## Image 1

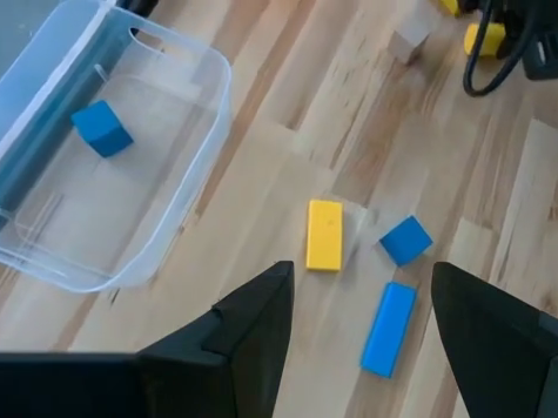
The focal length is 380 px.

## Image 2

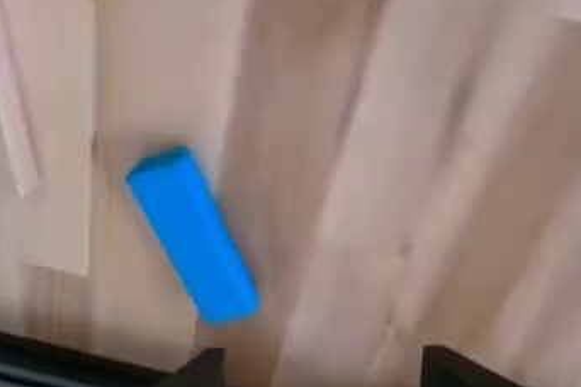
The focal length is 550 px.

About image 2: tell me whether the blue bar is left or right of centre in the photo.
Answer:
left
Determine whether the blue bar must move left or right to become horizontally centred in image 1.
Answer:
left
